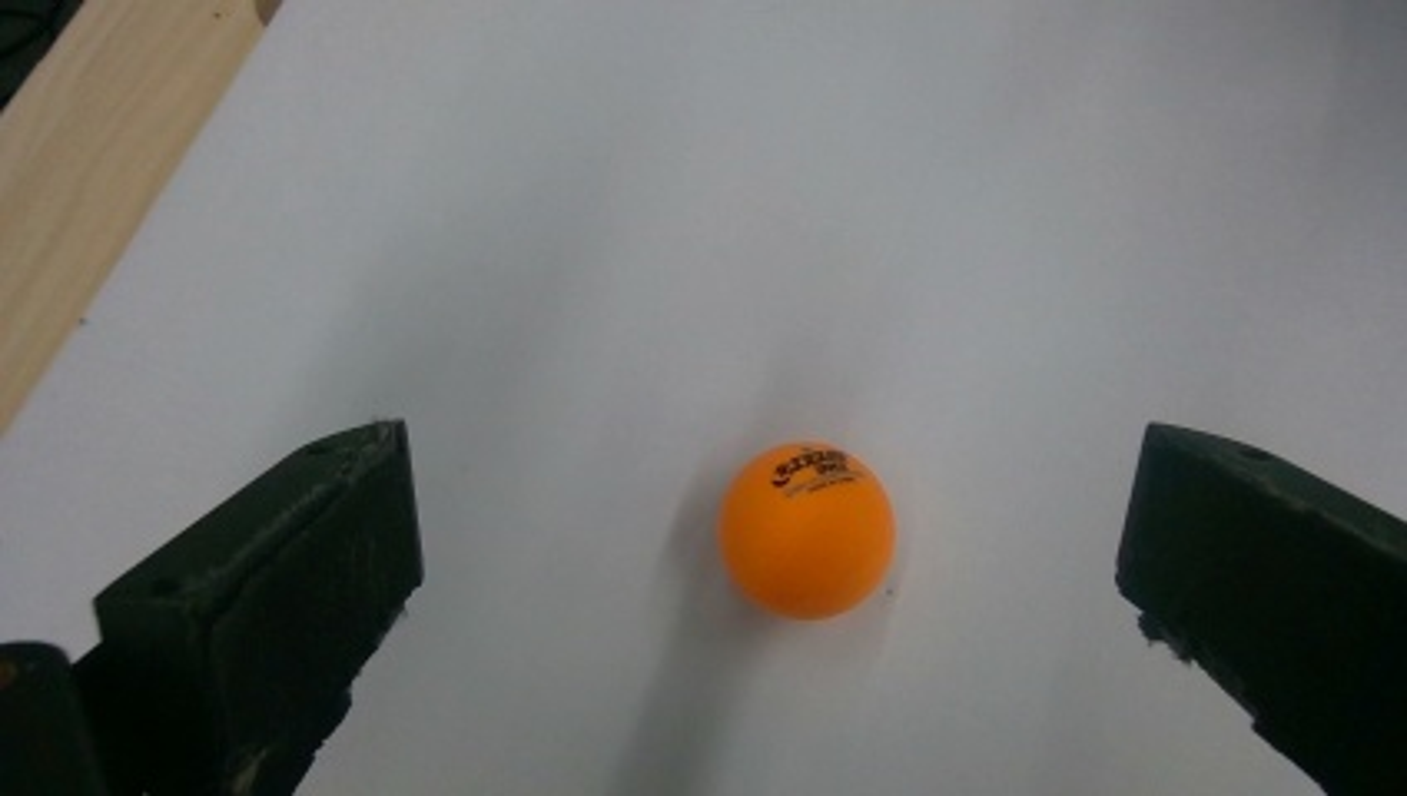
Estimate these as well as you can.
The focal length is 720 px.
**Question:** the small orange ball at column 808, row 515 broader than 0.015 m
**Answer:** Yes.

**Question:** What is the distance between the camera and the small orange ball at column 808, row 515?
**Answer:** 15.4 cm.

